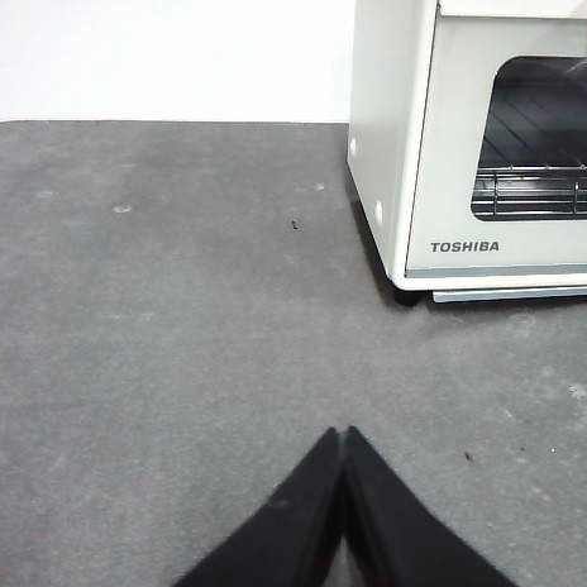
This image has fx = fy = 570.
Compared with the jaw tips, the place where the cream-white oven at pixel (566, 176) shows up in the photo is higher.
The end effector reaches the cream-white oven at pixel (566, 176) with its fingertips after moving 12 cm right, 3 cm up and 22 cm forward.
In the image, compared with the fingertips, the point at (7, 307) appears higher.
